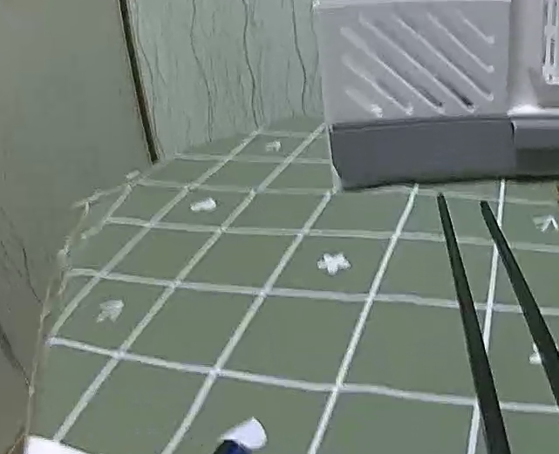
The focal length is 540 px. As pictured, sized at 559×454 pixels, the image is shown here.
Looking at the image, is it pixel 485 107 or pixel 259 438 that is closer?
pixel 259 438

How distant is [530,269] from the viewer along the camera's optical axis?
215 mm

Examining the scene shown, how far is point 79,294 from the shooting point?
266 millimetres

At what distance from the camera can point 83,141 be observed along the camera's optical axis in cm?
84.4

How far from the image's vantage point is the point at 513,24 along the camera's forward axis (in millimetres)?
258

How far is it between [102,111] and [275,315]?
30.04 inches

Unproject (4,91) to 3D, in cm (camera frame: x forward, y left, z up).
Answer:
(68.0, 40.1, 20.2)

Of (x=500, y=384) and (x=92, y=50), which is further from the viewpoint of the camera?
(x=92, y=50)

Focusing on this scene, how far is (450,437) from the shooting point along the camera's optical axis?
149 millimetres

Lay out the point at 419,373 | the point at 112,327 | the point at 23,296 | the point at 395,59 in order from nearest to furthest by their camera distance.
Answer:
the point at 419,373 < the point at 112,327 < the point at 395,59 < the point at 23,296

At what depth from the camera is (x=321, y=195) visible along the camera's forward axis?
1.031 ft

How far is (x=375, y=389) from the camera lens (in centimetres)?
17.4

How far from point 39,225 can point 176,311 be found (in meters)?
0.619

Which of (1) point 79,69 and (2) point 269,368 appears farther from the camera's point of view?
(1) point 79,69

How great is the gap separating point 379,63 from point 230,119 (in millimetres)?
654

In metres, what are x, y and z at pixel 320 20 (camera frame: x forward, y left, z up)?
(0.271, -0.016, 0.110)

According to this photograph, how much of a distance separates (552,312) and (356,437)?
0.311ft

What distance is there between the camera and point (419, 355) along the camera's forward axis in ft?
0.603

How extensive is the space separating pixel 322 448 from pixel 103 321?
131mm

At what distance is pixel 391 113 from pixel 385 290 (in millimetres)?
115

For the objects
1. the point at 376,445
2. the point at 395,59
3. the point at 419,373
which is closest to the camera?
the point at 376,445

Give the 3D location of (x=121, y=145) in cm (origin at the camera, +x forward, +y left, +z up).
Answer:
(93.6, 28.8, 15.0)

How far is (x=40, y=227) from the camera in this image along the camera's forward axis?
0.766m
